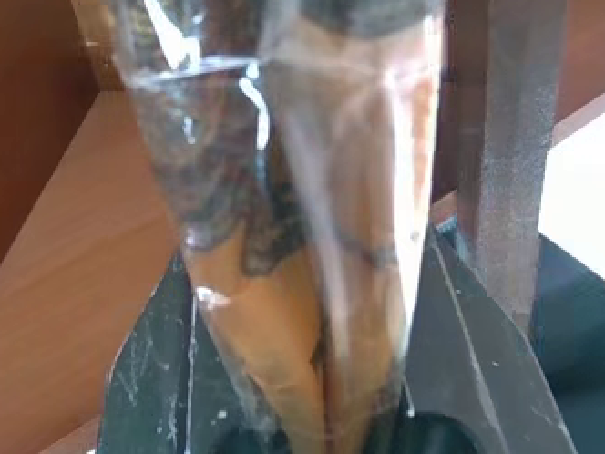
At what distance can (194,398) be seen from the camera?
65 millimetres

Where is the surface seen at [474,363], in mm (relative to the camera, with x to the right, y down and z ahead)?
(16, 12, 70)

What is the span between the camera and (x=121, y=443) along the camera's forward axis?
6.5cm

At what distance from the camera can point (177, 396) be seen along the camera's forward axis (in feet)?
0.217

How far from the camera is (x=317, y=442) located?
68 millimetres

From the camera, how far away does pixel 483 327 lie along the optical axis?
7.3 cm

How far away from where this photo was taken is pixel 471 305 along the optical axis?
7.5cm

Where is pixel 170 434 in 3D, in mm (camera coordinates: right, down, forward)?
(-12, 18, 63)

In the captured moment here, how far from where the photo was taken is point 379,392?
0.069 meters

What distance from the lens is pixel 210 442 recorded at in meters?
0.061

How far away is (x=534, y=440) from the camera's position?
67 millimetres
